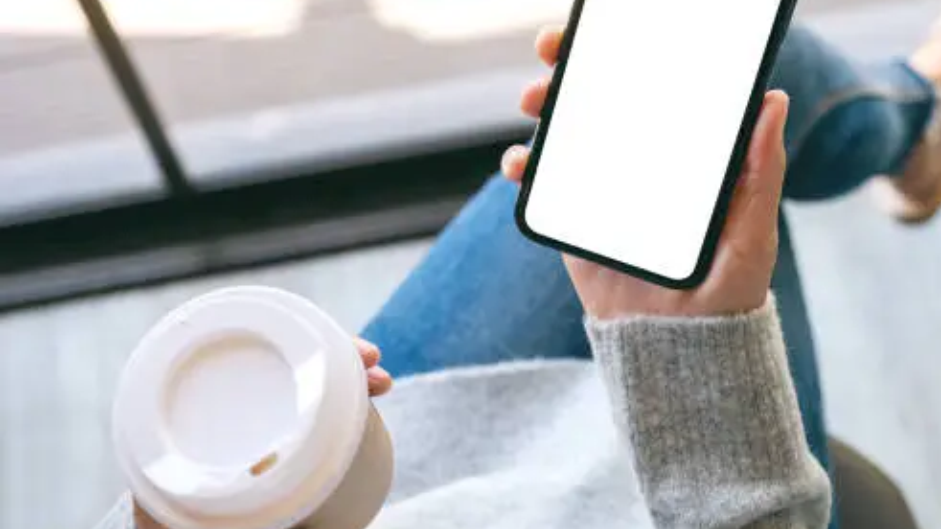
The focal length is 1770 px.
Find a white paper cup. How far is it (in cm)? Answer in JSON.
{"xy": [252, 422], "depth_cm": 52.8}
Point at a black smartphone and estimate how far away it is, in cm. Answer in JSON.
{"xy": [665, 64], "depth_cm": 65.0}
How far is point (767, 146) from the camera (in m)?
0.620
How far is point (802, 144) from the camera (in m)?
0.790
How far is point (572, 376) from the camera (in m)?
0.717
